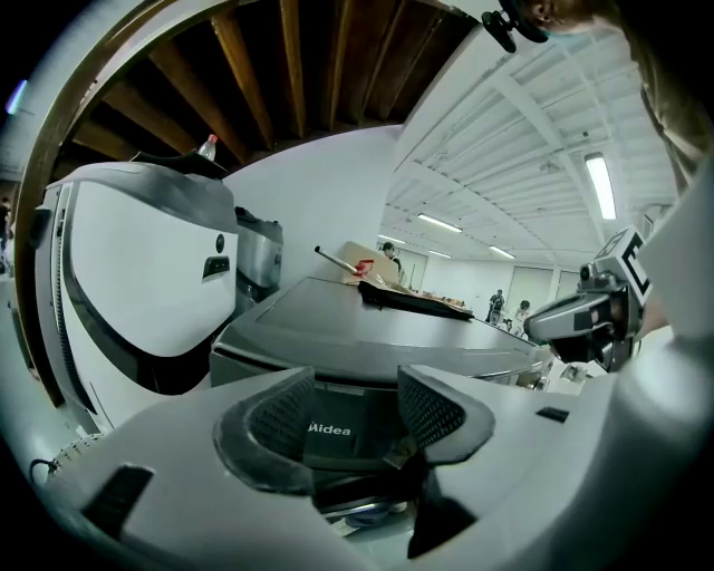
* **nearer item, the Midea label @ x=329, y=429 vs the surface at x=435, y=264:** Midea label @ x=329, y=429
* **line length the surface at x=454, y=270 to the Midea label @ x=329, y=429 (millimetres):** 5952
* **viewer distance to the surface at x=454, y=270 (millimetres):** 5093
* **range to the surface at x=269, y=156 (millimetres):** 1132
